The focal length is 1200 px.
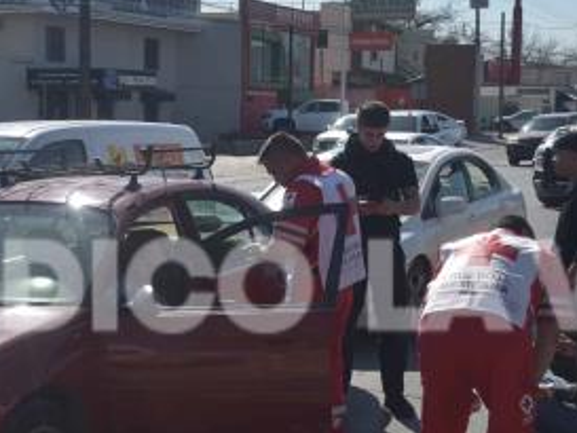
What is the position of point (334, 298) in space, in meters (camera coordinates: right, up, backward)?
(0.22, -0.40, -5.85)

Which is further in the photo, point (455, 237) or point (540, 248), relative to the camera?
point (455, 237)

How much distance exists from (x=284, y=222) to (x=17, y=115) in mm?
38387

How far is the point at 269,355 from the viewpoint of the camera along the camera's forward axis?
541 centimetres

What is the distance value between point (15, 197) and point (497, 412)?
279cm

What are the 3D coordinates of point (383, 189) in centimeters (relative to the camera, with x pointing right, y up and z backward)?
(59, 17, -752)

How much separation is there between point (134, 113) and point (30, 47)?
270 inches

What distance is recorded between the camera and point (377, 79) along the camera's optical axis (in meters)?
71.2

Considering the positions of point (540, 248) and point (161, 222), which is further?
point (161, 222)

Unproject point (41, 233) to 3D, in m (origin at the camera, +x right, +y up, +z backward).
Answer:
(-1.22, -0.08, -5.89)

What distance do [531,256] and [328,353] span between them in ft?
3.36

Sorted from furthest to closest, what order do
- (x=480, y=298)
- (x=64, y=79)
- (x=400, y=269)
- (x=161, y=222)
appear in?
(x=64, y=79) > (x=400, y=269) > (x=161, y=222) > (x=480, y=298)

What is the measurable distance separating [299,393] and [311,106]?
46.5 metres

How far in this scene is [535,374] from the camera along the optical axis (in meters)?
5.13

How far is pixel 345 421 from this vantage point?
7.20 metres

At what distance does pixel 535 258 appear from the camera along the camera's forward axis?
5.17 metres

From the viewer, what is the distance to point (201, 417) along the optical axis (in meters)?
5.38

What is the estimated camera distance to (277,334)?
17.8 feet

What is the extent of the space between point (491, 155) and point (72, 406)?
41.5 m

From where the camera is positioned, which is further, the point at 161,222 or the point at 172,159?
the point at 172,159

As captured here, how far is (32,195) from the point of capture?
6213 mm

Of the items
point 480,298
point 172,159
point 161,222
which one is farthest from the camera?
point 172,159

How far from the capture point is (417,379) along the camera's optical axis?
8358 mm
